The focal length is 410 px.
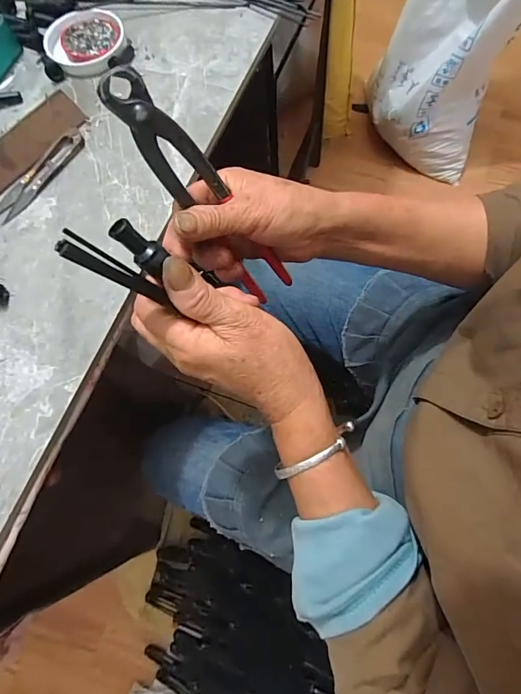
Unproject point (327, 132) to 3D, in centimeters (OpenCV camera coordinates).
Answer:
(22.8, -73.0, 131.2)

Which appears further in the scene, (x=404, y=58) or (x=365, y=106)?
(x=365, y=106)

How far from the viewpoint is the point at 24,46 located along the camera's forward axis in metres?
0.47

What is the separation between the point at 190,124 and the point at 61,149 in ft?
0.44

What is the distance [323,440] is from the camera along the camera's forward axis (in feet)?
0.87

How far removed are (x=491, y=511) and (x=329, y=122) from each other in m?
1.34

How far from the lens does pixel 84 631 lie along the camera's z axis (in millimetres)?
1032

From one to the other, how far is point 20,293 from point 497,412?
39.6 centimetres

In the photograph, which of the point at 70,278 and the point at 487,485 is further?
the point at 70,278

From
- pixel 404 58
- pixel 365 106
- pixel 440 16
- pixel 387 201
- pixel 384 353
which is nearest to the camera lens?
pixel 387 201

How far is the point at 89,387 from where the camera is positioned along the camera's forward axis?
36.5 centimetres

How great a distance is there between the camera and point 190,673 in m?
0.94

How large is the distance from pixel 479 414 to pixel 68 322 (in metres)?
0.33

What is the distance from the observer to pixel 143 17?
471 mm

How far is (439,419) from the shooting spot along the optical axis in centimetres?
27.9

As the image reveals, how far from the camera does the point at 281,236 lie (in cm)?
28.6

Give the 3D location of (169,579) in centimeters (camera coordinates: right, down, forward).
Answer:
(-19.6, 50.0, 98.3)

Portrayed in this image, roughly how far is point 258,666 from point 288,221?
0.95 metres

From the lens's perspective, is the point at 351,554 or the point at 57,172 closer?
the point at 351,554

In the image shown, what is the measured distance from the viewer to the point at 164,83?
1.447 feet

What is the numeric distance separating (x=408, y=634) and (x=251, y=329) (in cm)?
19.3

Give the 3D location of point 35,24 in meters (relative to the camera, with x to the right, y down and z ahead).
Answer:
(-0.271, -0.393, 0.473)

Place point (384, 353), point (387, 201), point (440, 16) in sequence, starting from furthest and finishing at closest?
point (440, 16) → point (384, 353) → point (387, 201)
